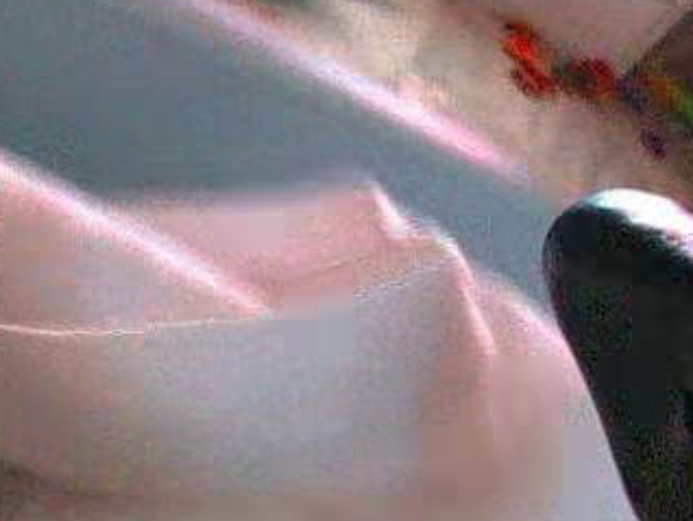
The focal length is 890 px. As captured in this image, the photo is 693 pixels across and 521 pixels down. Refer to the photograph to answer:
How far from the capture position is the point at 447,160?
263 millimetres

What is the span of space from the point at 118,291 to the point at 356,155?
0.160m

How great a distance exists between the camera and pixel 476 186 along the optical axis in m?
0.269

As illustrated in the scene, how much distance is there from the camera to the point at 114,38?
0.725ft

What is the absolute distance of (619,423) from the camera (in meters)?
0.096

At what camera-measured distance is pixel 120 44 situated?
0.728 ft

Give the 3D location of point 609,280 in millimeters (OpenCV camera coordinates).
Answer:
(26, 2, 95)

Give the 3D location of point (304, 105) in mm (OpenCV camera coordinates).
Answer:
(-12, -43, 245)

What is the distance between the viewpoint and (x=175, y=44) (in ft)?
0.744

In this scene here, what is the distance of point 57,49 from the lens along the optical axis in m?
0.218

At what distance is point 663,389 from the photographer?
86 mm
